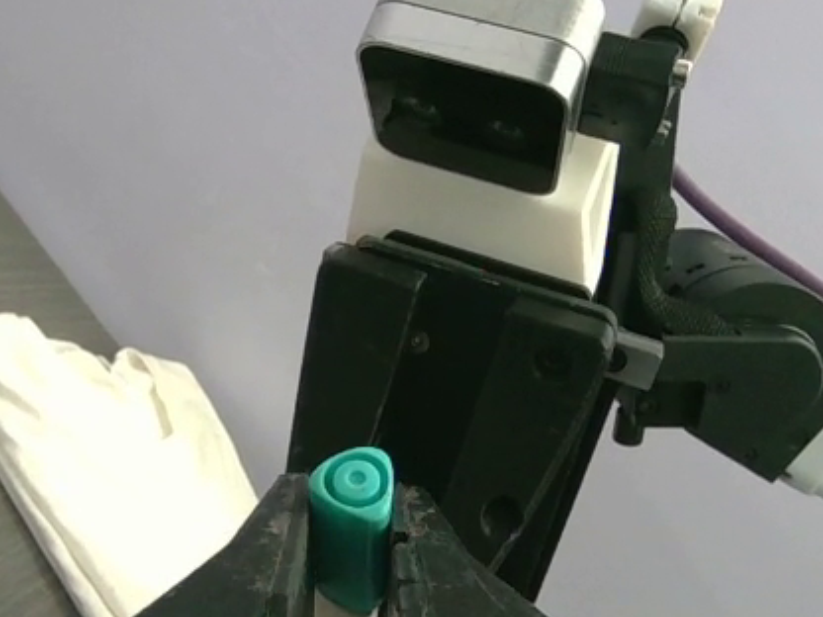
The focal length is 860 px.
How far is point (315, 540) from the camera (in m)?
0.124
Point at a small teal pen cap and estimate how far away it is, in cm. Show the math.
Location: (355, 477)
Edges: (343, 608), (355, 449)
Apparent size = sqrt((355 - 343)^2 + (608 - 449)^2) = 159 px
Real size ≈ 2.4 cm
Depth = focal length * real size / apparent size = 860 * 2.4 / 159 = 13.0 cm
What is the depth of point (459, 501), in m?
0.177
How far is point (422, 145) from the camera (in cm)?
18.4
